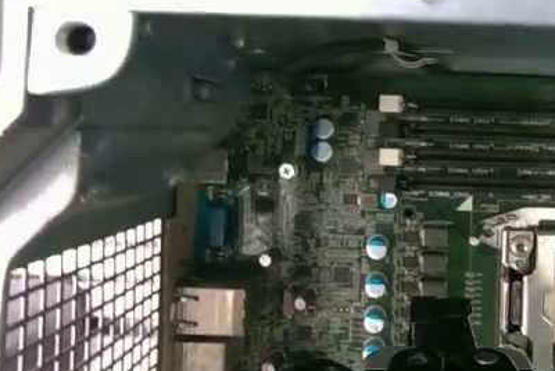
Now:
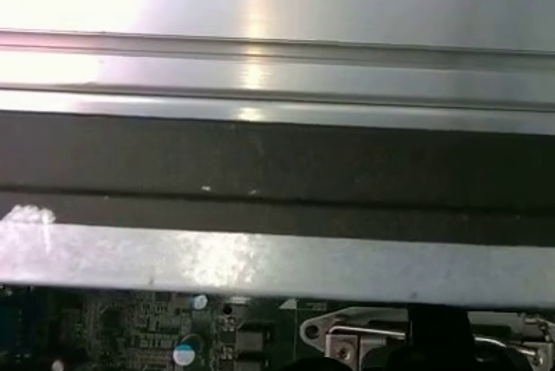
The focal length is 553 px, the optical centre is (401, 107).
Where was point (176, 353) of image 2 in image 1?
[369, 248]
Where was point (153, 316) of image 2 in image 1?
[340, 218]
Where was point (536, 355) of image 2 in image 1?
out of view
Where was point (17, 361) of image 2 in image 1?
[221, 258]
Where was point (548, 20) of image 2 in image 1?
out of view
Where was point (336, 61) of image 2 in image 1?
out of view
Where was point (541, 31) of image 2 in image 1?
out of view
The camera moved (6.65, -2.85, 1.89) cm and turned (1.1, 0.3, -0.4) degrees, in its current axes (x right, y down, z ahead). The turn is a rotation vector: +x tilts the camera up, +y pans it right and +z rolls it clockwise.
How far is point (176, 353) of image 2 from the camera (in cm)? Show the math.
In image 1: (369, 248)
Lens distortion: small
With the camera's turn undone = (369, 248) rotated by (-1.1, -0.3, 0.4) degrees = (365, 259)
Shift in x = 365 - 176 = 189 px
Pixels from centre = 365 - 401 = -36 px
Depth = (focal length * move right - pixels from centre * move ahead) / shift = (553 * 6.65 - (-36) * 1.89) / 189 = (3677.45 - (-68.04)) / 189 = 3745.49 / 189 = 19.8 cm
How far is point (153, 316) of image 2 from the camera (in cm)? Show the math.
In image 1: (340, 218)
Lens distortion: small
With the camera's turn undone = (340, 218) rotated by (-1.1, -0.3, 0.4) degrees = (336, 229)
Shift in x = 336 - 153 = 183 px
Pixels from centre = 336 - 401 = -65 px
Depth = (focal length * move right - pixels from centre * move ahead) / shift = (553 * 6.65 - (-65) * 1.89) / 183 = (3677.45 - (-122.85)) / 183 = 3800.3 / 183 = 20.8 cm
